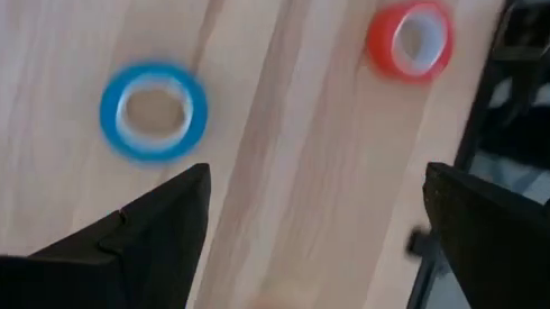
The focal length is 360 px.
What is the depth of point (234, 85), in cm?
24.8
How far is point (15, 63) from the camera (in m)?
0.210
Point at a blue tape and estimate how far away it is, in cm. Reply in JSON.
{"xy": [144, 152], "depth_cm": 21.0}
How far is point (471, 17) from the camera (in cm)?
29.5
